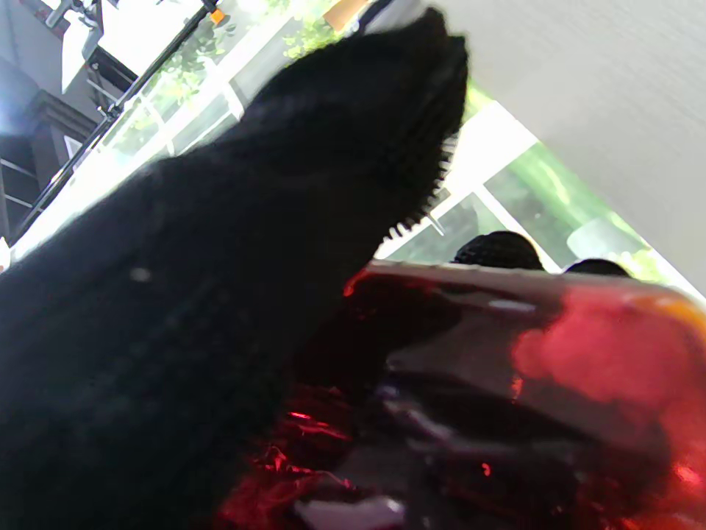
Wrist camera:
Prompt: Which one is deeper in the image, the surface at (704, 51) or the bottle @ (541, 397)?
(a) the surface at (704, 51) (b) the bottle @ (541, 397)
Response: (a)

Prompt: Could you estimate how far the surface at (43, 62) is from the camera?
(a) 197.1 cm (b) 309.3 cm (c) 485.5 cm
Response: (b)

Prompt: Which sits in front relative to the camera, the surface at (671, 442) or the surface at (458, 227)?
(a) the surface at (458, 227) (b) the surface at (671, 442)
Response: (b)

Prompt: What's the spatial distance between the surface at (671, 442) and the bottle @ (541, 397)?
(a) 4.8 cm (b) 2.3 cm (c) 10.3 cm
Response: (b)

